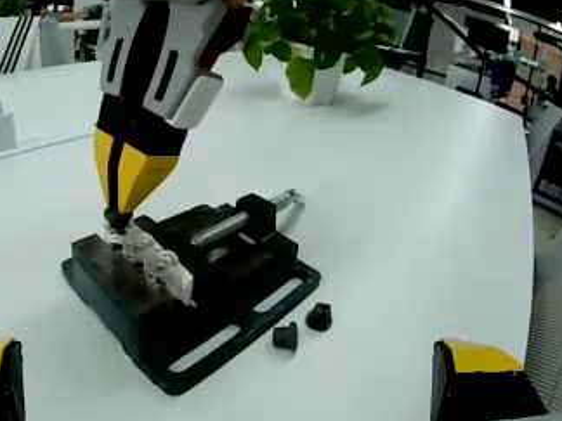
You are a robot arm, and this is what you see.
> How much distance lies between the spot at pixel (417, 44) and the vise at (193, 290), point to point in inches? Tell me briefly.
My estimate is 78.9 inches.
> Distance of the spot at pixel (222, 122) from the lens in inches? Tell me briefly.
About 23.2 inches from the camera.
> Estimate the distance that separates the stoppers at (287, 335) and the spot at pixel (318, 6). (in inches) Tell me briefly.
Just about 26.2 inches.
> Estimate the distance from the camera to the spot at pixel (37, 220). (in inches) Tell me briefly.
That's 10.9 inches.
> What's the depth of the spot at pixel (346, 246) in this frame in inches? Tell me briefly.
Around 13.1 inches.
